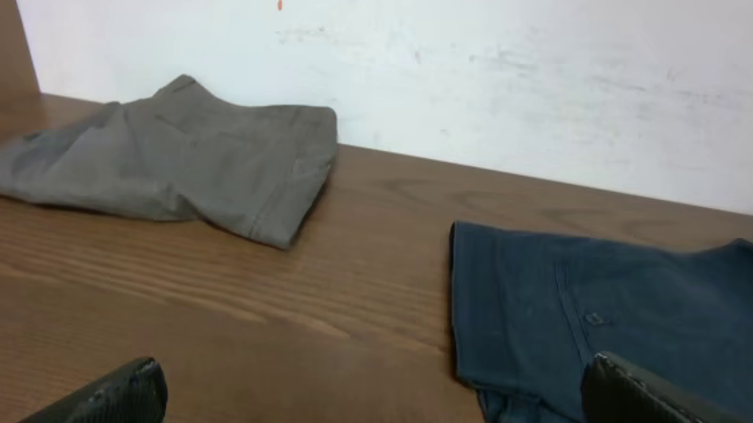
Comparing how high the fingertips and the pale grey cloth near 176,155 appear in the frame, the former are lower.
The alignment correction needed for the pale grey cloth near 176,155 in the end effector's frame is 209mm to the left and 68mm down.
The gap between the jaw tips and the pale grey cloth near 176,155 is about 437mm.
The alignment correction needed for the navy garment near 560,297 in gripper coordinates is 155mm to the right and 145mm down.
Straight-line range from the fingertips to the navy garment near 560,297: 315mm.
